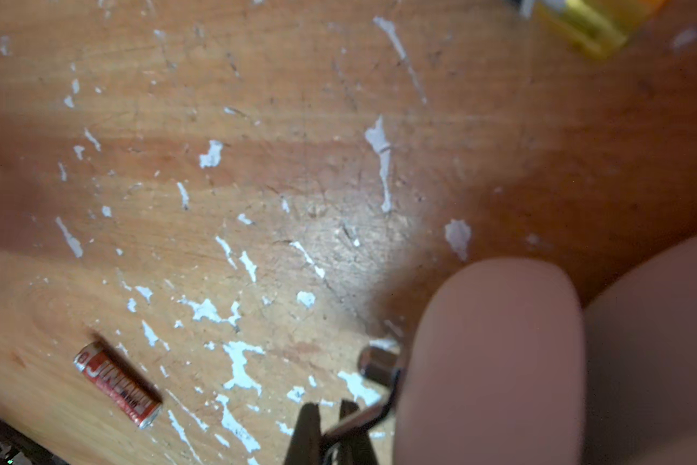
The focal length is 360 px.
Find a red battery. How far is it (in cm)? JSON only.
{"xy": [96, 363], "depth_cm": 18.5}
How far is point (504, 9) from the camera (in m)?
0.065
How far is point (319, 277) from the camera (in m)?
0.109
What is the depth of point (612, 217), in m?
0.071
